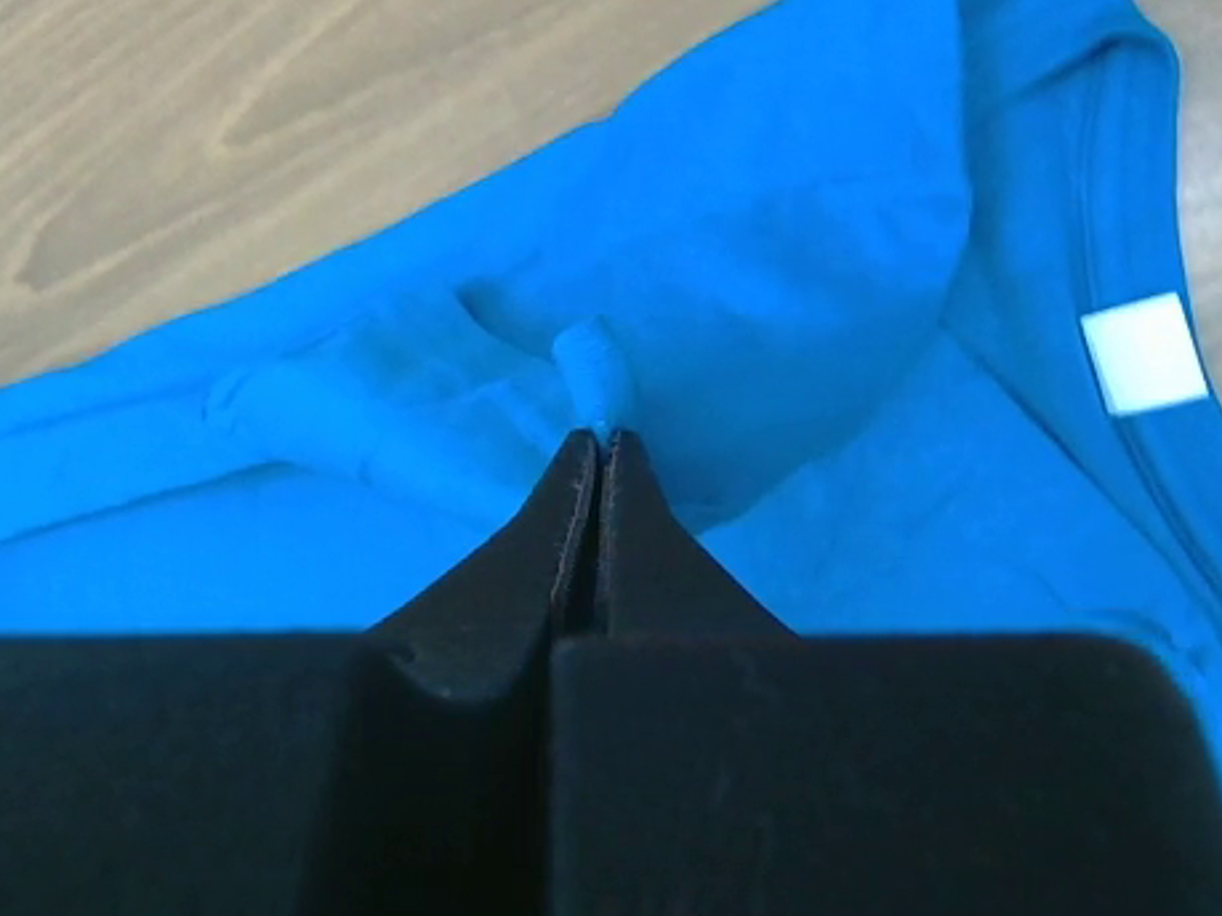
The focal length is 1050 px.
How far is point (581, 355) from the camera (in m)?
0.152
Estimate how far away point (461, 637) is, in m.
0.079
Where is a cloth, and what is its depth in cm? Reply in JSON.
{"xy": [813, 267], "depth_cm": 26.2}
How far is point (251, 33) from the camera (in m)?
0.357
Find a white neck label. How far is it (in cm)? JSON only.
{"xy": [1146, 355], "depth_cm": 25.6}
